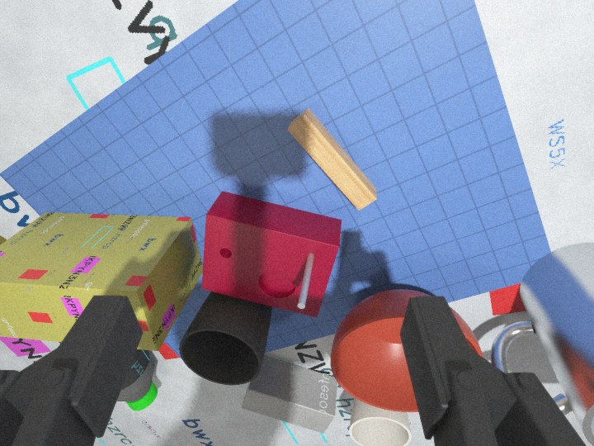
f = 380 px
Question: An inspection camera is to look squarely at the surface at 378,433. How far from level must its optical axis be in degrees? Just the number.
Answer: 7

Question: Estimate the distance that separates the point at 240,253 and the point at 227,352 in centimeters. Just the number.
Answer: 11.1

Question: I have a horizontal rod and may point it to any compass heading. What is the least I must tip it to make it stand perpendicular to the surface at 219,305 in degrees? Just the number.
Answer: 4

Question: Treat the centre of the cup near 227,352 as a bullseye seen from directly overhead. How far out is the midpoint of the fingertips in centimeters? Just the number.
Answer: 16.0

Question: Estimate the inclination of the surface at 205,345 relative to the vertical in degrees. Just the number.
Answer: 4

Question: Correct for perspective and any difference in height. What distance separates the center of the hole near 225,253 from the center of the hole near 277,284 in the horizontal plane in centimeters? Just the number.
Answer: 4.3

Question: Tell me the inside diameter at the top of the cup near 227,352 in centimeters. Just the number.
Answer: 6.0

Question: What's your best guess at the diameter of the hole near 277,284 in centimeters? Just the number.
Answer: 2.7

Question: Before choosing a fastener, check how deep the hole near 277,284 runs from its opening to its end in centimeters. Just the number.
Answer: 0.6

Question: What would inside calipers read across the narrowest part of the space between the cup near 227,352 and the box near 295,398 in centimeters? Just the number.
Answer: 3.7

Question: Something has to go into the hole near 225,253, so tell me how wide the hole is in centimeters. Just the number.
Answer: 0.9

